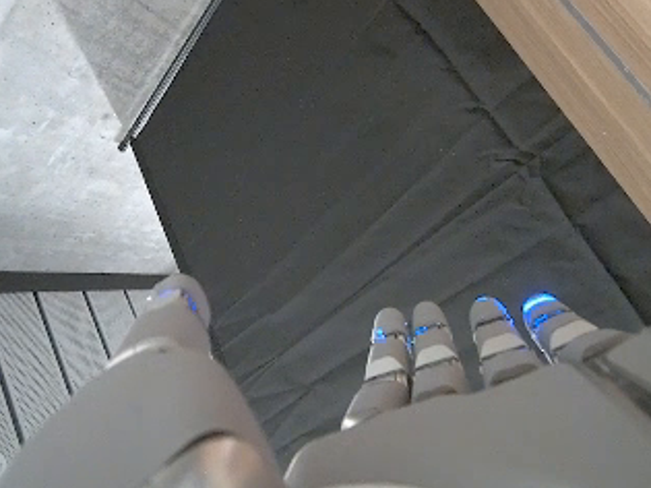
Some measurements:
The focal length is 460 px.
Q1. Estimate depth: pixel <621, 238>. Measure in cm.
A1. 67.8cm

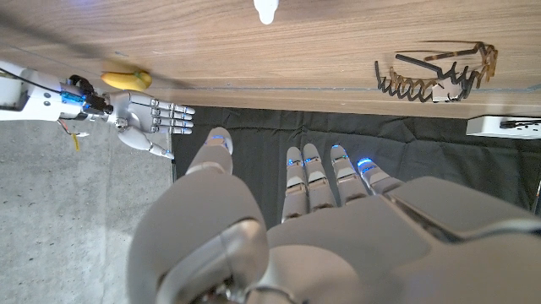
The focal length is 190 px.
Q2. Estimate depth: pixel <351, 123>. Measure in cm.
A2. 75.3cm

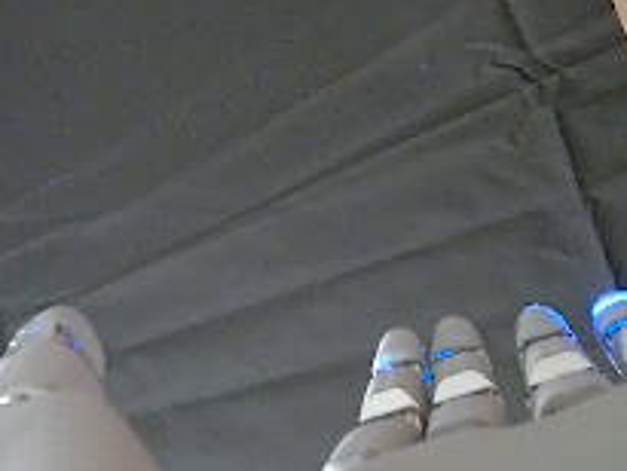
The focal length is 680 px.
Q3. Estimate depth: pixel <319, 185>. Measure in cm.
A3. 75.6cm

